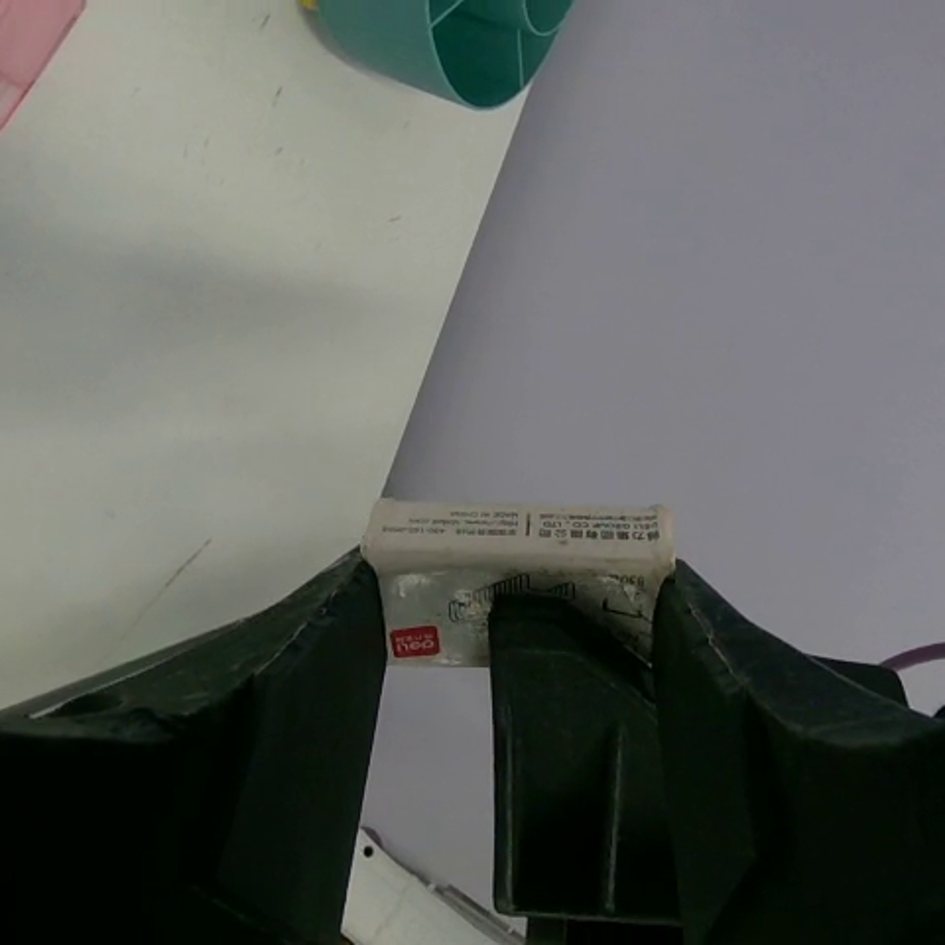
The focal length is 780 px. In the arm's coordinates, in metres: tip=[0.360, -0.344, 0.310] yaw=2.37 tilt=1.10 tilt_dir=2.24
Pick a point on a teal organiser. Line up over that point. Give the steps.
Teal organiser: at (465, 50)
Going straight down, the gripper lands at: (519, 566)
Error right in the image: about 0.313 m (as if seen from straight overhead; perspective puts the point's pixel left of the landing spot)
Error up in the image: about -0.102 m (as if seen from straight overhead; perspective puts the point's pixel above the landing spot)
Image right, in the arm's axes = (cos(yaw), sin(yaw)) = (cos(2.37), sin(2.37)) = (-0.717, 0.697)
Image up, in the arm's axes = (-sin(yaw), cos(yaw)) = (-0.697, -0.717)
Move = error right * image right + error up * image up = 0.313 * (-0.717, 0.697) + (-0.102) * (-0.697, -0.717) = (-0.153, 0.291) m
Target = tip + move = (0.360, -0.344) + (-0.153, 0.291) = (0.207, -0.053) m
Distance to move = sqrt((-0.153)^2 + 0.291^2) = 0.329 m
Lined up already (within 0.02 m)? 0.329 >= 0.02, so no
